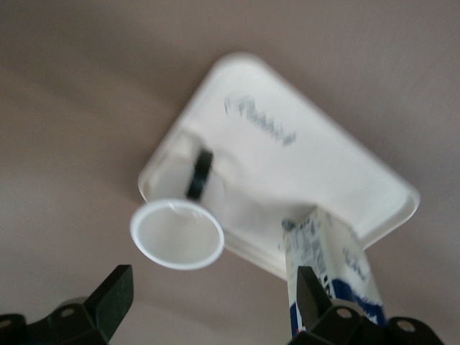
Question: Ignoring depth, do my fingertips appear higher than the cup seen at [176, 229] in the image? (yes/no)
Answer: No

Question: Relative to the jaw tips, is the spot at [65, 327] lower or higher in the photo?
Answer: Lower

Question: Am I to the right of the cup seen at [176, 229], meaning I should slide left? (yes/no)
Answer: Yes

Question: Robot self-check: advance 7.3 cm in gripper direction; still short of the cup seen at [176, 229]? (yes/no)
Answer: Yes

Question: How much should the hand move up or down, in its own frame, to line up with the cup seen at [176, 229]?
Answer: Down 2.0 cm

